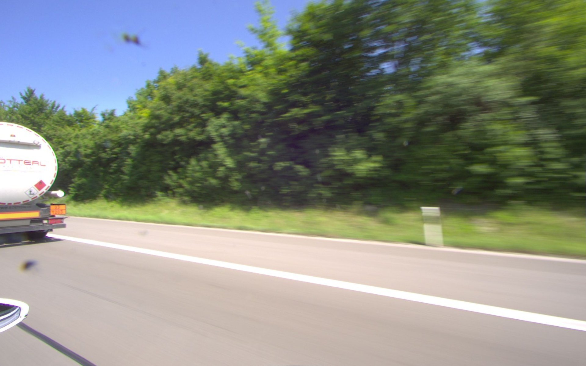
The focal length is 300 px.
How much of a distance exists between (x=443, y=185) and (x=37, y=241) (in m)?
14.2

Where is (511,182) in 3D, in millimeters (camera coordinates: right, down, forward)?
(7435, -197, 10217)

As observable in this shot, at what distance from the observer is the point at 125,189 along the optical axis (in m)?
24.0

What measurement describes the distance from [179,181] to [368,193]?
13218 mm

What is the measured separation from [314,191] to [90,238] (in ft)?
29.8

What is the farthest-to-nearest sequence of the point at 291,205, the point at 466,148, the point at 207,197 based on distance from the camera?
1. the point at 207,197
2. the point at 291,205
3. the point at 466,148

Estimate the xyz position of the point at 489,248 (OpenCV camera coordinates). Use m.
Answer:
(5.09, 1.50, 7.76)

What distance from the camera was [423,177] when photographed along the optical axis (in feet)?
40.7

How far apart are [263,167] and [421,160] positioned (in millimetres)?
7683

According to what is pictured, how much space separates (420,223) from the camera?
11423 mm

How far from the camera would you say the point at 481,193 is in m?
11.5

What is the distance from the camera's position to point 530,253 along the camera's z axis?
23.9 feet

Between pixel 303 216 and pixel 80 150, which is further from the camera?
pixel 80 150

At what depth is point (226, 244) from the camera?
880 centimetres

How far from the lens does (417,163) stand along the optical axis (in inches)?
487

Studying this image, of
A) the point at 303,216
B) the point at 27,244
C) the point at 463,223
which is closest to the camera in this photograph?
the point at 27,244

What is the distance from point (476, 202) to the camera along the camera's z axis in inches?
444

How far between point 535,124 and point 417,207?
482 centimetres

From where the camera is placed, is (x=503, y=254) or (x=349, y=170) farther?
(x=349, y=170)

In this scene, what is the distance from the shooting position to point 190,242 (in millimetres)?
9063

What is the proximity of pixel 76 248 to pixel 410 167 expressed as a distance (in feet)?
39.3

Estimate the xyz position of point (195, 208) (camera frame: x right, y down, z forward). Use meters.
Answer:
(-6.03, 1.20, 18.42)

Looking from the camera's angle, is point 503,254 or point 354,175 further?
point 354,175
